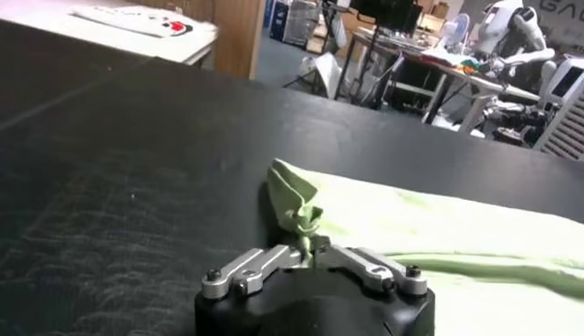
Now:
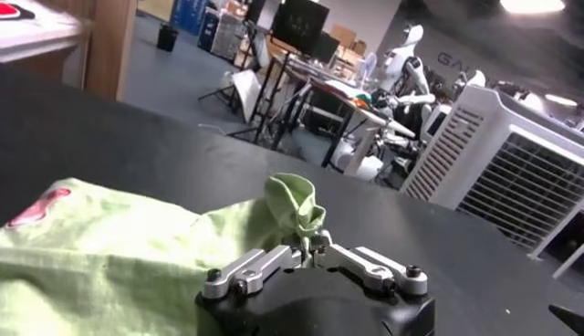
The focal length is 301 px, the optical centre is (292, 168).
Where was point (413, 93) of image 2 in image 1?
[521, 51]
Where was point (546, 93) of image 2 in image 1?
out of view
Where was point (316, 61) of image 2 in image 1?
[397, 33]
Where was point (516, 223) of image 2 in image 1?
out of view
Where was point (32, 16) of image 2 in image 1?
[191, 29]
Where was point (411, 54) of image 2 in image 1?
[520, 5]
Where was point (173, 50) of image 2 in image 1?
hidden
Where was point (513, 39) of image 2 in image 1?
out of view
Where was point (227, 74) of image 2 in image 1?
[305, 60]
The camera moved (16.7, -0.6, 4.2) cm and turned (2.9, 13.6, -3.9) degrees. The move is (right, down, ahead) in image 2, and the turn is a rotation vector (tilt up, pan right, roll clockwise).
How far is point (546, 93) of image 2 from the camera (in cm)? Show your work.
Match in image 1: out of view, so can't triangulate
Depth ≈ 603.4 cm
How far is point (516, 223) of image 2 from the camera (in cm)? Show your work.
Match in image 1: out of view, so can't triangulate
Depth ≈ 130.4 cm
